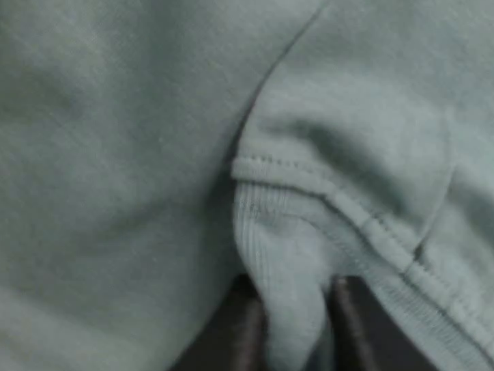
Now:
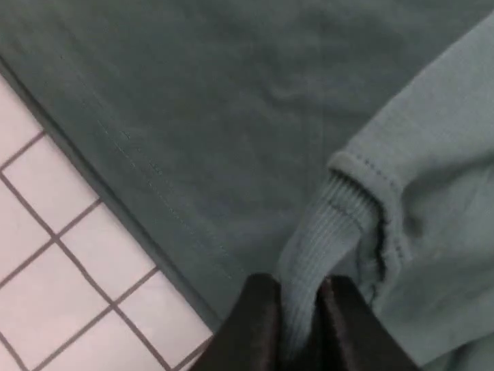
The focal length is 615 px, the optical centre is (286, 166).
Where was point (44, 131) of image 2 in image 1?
out of view
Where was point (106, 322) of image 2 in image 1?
out of view
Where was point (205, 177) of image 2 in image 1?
out of view
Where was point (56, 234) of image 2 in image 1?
out of view
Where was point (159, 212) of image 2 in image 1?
out of view
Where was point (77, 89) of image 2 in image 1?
out of view
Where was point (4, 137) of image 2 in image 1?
out of view
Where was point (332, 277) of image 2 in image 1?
on the gripper
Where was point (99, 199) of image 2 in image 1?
out of view
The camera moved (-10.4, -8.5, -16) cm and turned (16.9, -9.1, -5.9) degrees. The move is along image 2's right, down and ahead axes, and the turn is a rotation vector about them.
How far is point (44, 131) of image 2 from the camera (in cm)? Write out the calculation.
In image 1: out of view, so can't triangulate
Depth by eye ≈ 28.0 cm
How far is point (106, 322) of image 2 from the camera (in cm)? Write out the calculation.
In image 1: out of view, so can't triangulate
Depth by eye ≈ 27.6 cm
